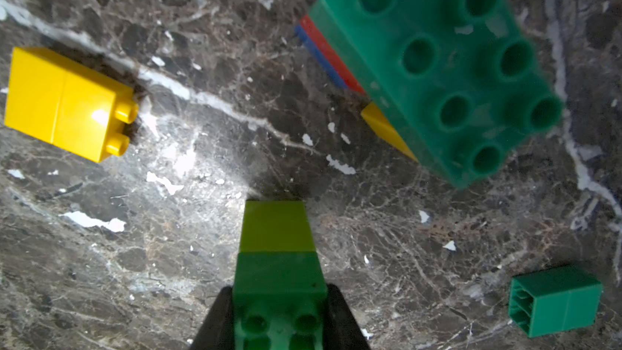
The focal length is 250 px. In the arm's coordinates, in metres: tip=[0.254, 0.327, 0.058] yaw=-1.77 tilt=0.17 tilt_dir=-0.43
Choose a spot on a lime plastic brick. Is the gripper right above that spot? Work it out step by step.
Lime plastic brick: at (275, 228)
Where the gripper would land: (276, 297)
Error right in the picture: about 0.000 m
Error up in the picture: about 0.013 m
Picture right, in the arm's axes = (cos(yaw), sin(yaw)) = (cos(-1.77), sin(-1.77)) = (-0.198, -0.980)
Picture up, in the arm's axes = (-sin(yaw), cos(yaw)) = (0.980, -0.198)
Move = error right * picture right + error up * picture up = 0.000 * (-0.198, -0.980) + 0.013 * (0.980, -0.198) = (0.013, -0.003) m
Goal = tip + move = (0.254, 0.327) + (0.013, -0.003) = (0.267, 0.324) m
Length of the move = sqrt(0.013^2 + (-0.003)^2) = 0.013 m
Lined up (within 0.02 m)? 0.013 < 0.02, so yes
